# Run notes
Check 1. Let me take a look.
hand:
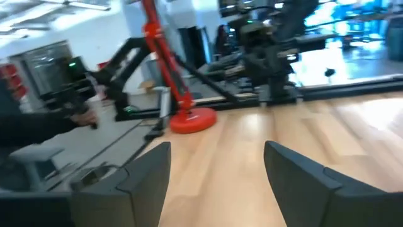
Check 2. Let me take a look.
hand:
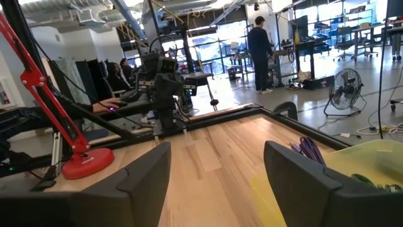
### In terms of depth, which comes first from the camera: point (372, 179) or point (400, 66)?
point (372, 179)

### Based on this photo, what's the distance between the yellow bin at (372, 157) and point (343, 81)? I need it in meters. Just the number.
3.057

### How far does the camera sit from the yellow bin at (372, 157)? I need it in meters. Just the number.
0.344

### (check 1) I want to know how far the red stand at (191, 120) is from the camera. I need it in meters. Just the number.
0.600

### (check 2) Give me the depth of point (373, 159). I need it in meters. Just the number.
0.345

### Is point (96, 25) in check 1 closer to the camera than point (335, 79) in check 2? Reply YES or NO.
NO

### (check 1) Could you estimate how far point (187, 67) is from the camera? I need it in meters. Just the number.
0.683

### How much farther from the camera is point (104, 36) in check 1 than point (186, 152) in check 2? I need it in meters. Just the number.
4.615

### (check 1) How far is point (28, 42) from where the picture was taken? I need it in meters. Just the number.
5.136

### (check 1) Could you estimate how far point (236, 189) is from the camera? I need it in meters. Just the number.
0.327

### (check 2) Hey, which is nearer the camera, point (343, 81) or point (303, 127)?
point (303, 127)

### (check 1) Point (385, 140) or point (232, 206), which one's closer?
point (232, 206)

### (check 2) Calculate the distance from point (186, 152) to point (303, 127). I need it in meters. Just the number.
0.341

